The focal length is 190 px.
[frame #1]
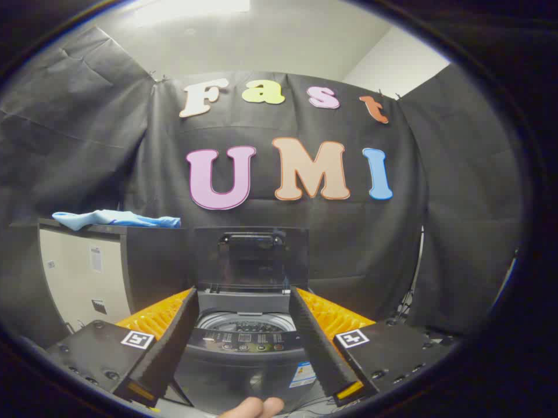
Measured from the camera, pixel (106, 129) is 0.476 metres away.
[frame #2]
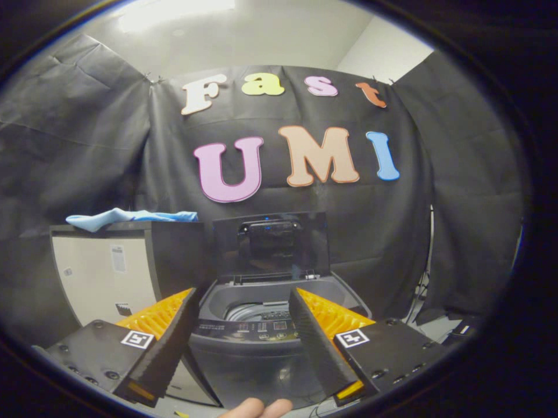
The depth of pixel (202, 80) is 0.785 metres.
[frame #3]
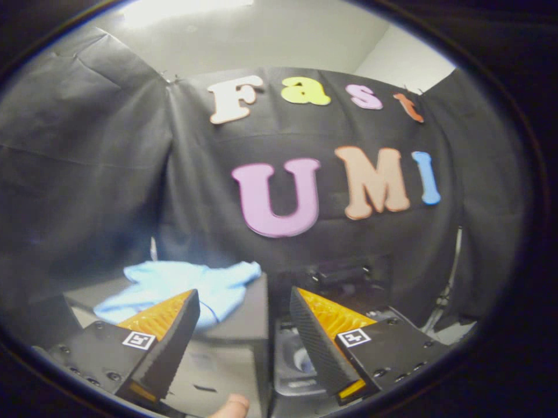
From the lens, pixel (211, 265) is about 0.659 metres away.
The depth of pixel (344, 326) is 0.082 metres.
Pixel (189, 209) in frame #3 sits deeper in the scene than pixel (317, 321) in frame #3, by 0.564 metres.
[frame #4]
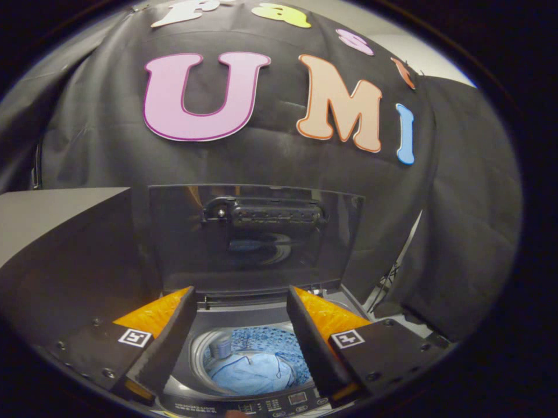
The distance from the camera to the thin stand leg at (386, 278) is 0.867 metres.
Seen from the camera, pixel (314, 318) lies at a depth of 0.094 metres.
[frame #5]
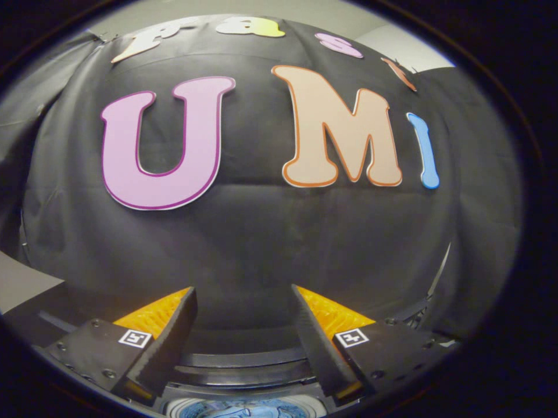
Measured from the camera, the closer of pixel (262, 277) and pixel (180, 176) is pixel (180, 176).
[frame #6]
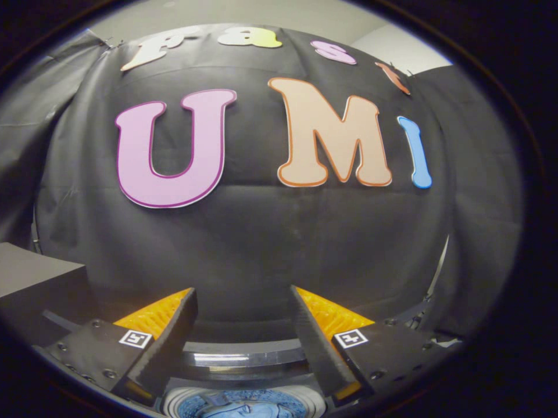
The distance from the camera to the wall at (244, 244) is 0.355 metres.
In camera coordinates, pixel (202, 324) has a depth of 0.345 metres.
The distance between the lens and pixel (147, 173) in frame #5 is 0.265 metres.
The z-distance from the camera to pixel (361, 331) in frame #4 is 0.066 metres.
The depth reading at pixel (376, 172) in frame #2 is 0.812 metres.
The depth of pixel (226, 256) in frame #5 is 0.307 metres.
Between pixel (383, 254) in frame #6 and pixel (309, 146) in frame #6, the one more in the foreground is pixel (309, 146) in frame #6.
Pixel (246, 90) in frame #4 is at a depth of 0.371 metres.
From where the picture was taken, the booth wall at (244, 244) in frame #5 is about 0.311 metres away.
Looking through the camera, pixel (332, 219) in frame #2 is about 0.790 metres away.
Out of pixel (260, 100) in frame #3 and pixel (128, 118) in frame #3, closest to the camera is pixel (128, 118) in frame #3.
